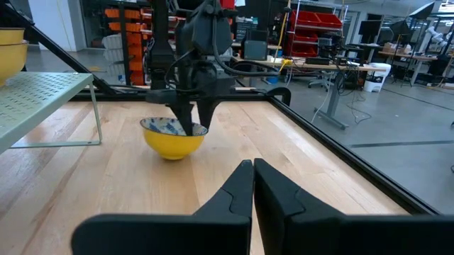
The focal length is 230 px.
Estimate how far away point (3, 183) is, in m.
0.334
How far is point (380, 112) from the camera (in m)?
3.627
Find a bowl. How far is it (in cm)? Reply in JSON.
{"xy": [167, 140], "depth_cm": 37.7}
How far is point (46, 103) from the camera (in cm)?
25.8
